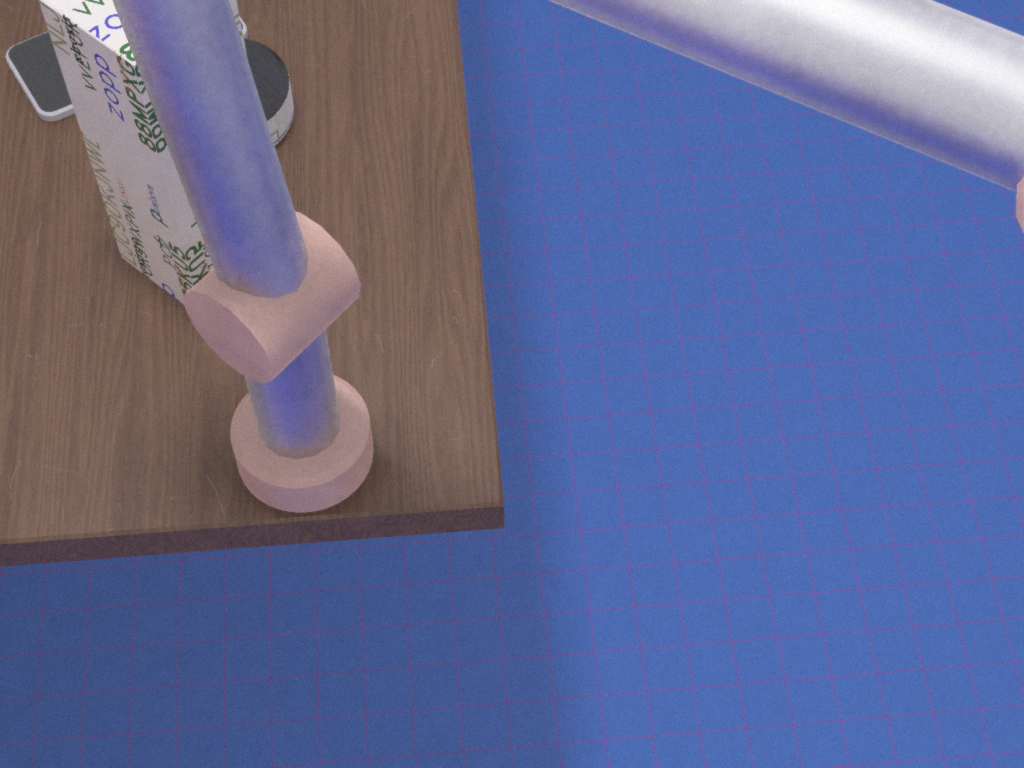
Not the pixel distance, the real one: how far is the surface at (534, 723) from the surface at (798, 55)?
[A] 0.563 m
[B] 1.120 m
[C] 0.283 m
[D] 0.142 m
B
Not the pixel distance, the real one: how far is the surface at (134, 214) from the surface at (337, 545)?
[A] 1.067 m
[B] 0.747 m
B
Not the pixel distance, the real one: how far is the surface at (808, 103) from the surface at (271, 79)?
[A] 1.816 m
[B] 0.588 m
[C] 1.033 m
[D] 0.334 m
B
